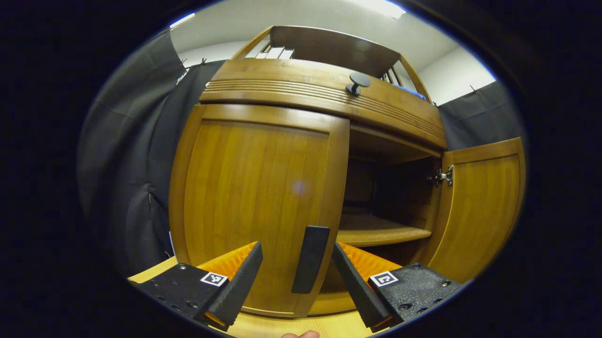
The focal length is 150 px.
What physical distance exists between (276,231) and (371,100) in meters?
0.30

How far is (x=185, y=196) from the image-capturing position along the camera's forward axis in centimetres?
18.3

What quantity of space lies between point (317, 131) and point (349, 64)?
638mm

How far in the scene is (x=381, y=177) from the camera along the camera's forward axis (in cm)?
53.0

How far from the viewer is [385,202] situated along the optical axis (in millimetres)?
468

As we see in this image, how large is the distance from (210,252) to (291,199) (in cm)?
17.3

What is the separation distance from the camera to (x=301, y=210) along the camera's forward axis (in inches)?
7.97

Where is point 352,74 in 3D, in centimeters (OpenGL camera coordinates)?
(9.0, 19.0, -19.6)

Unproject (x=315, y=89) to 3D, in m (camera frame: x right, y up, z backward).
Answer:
(0.027, 0.159, -0.221)

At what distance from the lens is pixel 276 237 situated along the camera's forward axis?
0.20 meters

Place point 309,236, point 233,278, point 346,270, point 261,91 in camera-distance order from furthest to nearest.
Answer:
1. point 261,91
2. point 309,236
3. point 346,270
4. point 233,278

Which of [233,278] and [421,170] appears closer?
[233,278]

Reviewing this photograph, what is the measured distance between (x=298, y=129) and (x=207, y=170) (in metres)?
0.15

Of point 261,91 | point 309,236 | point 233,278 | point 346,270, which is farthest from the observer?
point 261,91

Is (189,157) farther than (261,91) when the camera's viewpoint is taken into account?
No

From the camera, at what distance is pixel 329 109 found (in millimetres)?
215

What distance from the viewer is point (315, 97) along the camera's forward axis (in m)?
0.22

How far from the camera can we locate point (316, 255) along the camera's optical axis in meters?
0.17

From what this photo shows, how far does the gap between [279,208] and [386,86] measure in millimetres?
354

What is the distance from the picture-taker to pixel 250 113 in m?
0.20

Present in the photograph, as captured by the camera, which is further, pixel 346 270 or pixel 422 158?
pixel 422 158

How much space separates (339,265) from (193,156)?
0.25 metres

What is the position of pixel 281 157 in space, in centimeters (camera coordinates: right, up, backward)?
(-2.5, 2.3, -20.5)
